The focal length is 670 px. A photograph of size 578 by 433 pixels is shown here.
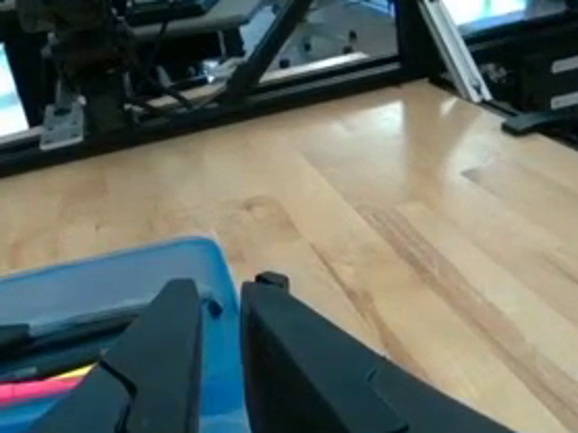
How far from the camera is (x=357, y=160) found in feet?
2.046

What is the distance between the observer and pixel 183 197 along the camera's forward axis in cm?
59.9

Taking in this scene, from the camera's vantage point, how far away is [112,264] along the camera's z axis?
1.427 feet

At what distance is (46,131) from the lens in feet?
2.468

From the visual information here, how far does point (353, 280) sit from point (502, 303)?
0.087 meters

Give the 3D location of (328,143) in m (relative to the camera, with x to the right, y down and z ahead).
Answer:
(0.034, -0.071, 0.669)

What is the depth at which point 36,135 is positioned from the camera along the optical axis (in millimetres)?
759

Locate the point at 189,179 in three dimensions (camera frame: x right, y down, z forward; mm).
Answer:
(-96, -36, 637)

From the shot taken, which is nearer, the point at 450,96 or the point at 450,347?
the point at 450,347

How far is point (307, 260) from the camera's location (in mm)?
482

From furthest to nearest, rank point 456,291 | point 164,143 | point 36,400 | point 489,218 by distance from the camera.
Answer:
point 164,143
point 489,218
point 456,291
point 36,400

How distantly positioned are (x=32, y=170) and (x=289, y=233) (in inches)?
13.83

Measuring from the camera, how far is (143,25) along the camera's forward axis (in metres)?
0.929

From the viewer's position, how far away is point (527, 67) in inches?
32.59

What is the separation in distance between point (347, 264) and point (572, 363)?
0.489 ft

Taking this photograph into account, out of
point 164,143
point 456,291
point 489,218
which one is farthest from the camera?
point 164,143

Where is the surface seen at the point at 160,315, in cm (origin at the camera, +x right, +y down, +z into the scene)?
(-1.8, 1.3, 9.0)

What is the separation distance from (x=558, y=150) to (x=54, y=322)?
41.5 cm

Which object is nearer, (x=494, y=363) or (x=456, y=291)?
(x=494, y=363)

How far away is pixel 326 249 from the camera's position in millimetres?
492

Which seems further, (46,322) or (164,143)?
(164,143)

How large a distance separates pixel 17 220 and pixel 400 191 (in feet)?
1.129

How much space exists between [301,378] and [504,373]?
31.1 cm
